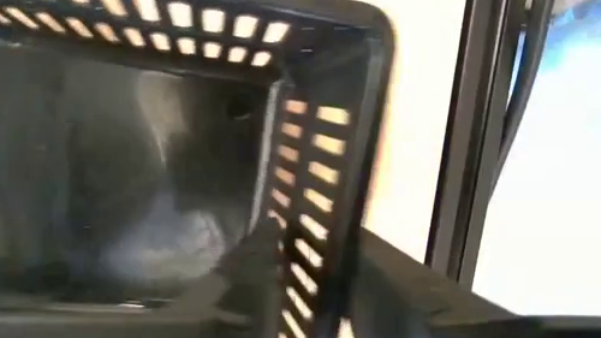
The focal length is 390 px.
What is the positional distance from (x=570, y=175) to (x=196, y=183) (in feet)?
0.490

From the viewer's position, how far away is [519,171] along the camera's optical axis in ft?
0.516

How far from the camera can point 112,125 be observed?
0.116 meters

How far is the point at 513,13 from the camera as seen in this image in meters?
0.139

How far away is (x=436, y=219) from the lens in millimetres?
150

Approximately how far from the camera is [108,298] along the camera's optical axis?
0.126m

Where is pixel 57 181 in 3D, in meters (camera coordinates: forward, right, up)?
(0.115, -0.075, -0.004)

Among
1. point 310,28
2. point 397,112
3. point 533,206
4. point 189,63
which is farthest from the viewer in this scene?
point 533,206

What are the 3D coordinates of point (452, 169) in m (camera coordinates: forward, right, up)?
(0.148, 0.056, 0.000)

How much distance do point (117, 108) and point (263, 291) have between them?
0.080 metres

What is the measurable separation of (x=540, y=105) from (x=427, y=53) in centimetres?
5.3

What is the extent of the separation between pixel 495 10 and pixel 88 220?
154mm

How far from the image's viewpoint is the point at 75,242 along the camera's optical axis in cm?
12.0

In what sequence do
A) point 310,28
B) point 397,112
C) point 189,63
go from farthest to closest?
point 397,112 → point 189,63 → point 310,28

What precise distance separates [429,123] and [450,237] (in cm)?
4.6

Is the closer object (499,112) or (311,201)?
(311,201)

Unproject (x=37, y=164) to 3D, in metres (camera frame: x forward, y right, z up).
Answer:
(0.113, -0.080, 0.001)

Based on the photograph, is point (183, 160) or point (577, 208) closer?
point (183, 160)

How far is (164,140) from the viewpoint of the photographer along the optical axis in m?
0.120

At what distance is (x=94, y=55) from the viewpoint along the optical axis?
0.362 feet

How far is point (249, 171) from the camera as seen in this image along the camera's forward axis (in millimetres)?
127

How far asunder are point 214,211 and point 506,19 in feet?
0.396

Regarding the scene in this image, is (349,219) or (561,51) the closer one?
(349,219)
